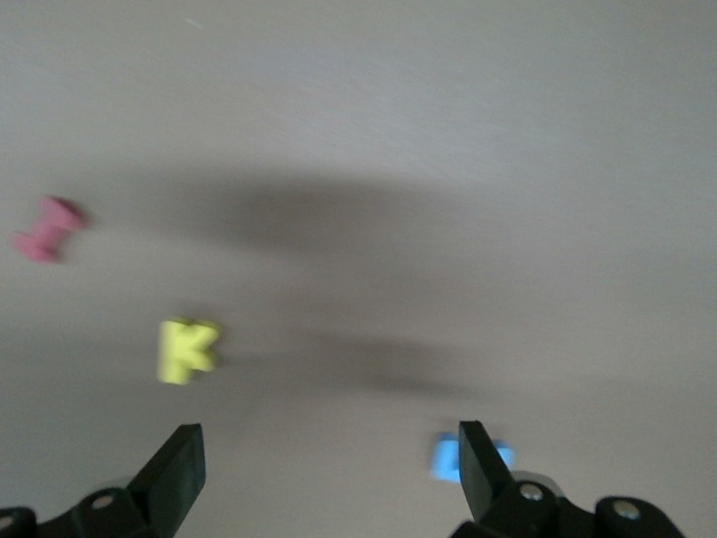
**Find the distance between the blue letter seen at (x=448, y=458) and the small red letter seen at (x=47, y=230).**
9.2 inches

**What is the true 3D distance from the spot at (x=250, y=419) to the spot at (x=469, y=27)?**
8.6 inches

**I'm trying to figure out if the spot at (x=250, y=419) or the spot at (x=469, y=27) is closer to the camera. Which?**
the spot at (x=469, y=27)

**In this picture, how far from the camera is the small red letter seen at (x=47, y=230)?**
8.3 inches

